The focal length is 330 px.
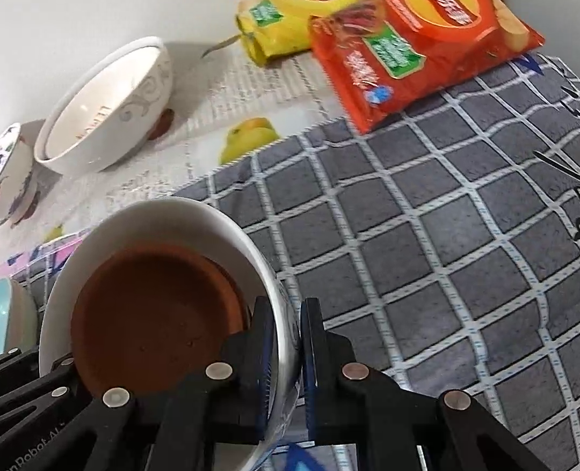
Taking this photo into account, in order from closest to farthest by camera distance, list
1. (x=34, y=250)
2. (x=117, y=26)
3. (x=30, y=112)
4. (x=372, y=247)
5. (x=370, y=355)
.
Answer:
1. (x=370, y=355)
2. (x=372, y=247)
3. (x=34, y=250)
4. (x=117, y=26)
5. (x=30, y=112)

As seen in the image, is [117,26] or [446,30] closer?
[446,30]

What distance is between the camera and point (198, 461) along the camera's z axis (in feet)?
0.165

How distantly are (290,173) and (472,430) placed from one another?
20.3 centimetres

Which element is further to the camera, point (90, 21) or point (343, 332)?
point (90, 21)

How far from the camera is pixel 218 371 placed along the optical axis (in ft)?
0.257

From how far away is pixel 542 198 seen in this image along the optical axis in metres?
0.159

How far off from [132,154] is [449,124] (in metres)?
0.304

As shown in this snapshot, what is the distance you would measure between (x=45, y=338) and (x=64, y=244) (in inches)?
8.05

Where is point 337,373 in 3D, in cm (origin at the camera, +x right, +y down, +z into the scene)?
(1.2, 3.6, 8.1)

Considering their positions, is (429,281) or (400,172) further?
(400,172)

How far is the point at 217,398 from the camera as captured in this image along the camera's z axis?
72 millimetres

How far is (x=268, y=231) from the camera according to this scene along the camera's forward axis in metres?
0.220

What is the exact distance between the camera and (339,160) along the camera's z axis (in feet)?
0.740

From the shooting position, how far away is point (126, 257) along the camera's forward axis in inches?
4.76

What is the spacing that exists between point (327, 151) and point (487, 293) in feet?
0.472

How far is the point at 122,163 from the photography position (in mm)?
314

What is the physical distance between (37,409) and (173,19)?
0.438 m

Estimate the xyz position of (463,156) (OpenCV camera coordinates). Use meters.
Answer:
(0.118, -0.053, 0.199)

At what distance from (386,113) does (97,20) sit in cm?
38.3

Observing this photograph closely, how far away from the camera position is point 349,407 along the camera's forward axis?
0.234 ft

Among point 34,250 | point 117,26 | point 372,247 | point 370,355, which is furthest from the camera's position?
point 117,26

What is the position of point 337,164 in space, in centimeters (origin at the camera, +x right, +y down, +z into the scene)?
(3.3, -4.9, 22.4)
